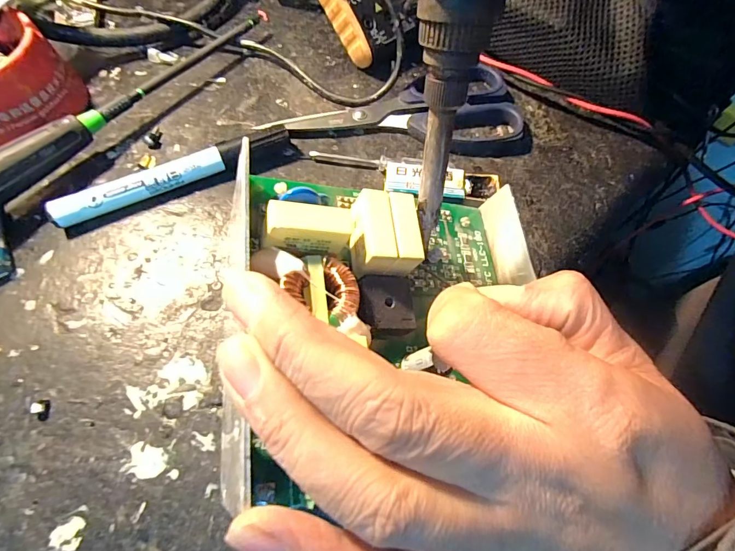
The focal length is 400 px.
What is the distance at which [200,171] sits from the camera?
23.8cm

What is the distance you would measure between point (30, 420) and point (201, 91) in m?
0.229

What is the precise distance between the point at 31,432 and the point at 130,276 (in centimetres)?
8.2

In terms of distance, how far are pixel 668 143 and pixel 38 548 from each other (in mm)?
419

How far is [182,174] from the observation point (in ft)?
0.769

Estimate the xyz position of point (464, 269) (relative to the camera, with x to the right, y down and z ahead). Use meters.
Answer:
(0.040, -0.002, 0.165)

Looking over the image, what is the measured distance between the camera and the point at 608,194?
263 mm

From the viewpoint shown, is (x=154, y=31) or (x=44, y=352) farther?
(x=154, y=31)

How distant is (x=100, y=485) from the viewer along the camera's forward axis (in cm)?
17.0

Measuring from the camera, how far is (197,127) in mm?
271

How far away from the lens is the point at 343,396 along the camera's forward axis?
0.273 feet

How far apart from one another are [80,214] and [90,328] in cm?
6.8

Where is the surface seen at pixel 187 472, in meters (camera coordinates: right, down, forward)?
(-0.079, 0.087, 0.174)

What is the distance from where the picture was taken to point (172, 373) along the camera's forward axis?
0.193 meters

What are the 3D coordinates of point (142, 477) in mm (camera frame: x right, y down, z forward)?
(-98, 88, 172)

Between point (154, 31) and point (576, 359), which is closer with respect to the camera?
point (576, 359)

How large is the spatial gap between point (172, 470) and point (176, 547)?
0.095 ft

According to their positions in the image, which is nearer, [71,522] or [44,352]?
[71,522]

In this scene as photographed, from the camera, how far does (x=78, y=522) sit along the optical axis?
0.164m

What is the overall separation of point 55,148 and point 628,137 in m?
0.370

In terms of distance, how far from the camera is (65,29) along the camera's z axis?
276 mm

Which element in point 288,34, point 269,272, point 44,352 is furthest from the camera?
point 288,34

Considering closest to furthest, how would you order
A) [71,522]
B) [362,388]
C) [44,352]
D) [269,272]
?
[362,388] < [269,272] < [71,522] < [44,352]
